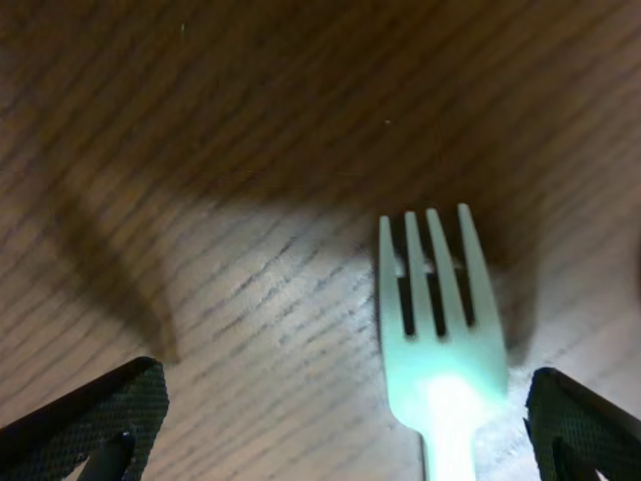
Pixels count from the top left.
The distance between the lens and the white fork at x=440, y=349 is 0.086 m.
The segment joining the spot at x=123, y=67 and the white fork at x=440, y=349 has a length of 0.078 m.
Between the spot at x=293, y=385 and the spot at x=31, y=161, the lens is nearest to the spot at x=31, y=161.
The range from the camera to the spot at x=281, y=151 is 0.081 m.
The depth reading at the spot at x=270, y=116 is 0.079 m.
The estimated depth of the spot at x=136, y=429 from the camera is 0.088 m.
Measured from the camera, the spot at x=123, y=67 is 0.076 m away.
